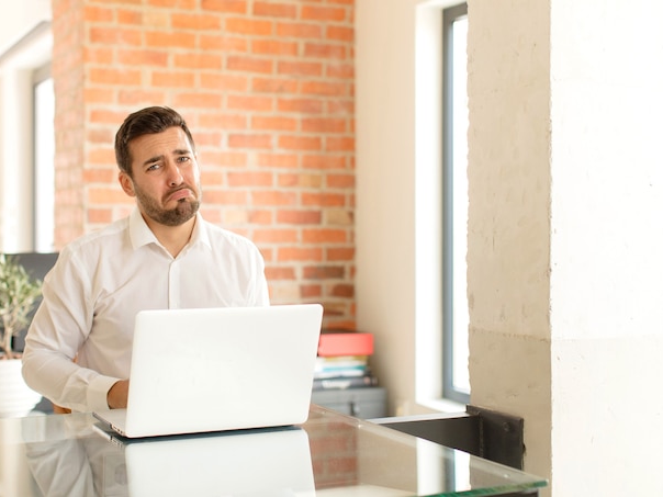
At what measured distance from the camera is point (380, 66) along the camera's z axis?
4.42 m

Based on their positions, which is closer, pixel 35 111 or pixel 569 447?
pixel 569 447

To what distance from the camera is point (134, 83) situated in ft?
13.8

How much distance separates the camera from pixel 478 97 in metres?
2.45

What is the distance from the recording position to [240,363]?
6.04 ft

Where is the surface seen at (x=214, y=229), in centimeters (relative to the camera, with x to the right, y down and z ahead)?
(-35, -6, 296)

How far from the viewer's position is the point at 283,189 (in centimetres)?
452

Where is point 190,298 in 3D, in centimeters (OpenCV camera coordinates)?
(-41, 15, 288)

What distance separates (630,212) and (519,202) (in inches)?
10.0

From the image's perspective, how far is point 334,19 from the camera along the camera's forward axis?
4590mm

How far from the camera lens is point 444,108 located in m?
4.17

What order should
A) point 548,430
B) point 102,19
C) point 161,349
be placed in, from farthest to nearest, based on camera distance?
point 102,19 → point 548,430 → point 161,349

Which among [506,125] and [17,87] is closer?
[506,125]

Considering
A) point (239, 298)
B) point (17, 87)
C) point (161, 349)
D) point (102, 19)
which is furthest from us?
point (17, 87)

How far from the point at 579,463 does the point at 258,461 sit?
2.93ft

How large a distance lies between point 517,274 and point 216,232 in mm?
1033

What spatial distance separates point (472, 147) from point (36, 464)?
1339 millimetres

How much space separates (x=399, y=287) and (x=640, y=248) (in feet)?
6.70

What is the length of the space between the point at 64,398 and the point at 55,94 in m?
2.43

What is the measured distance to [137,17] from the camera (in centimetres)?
420

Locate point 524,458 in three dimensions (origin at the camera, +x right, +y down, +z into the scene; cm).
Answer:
(44, 47, 226)

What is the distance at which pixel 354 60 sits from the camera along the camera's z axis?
183 inches

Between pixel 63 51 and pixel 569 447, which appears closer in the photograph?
pixel 569 447
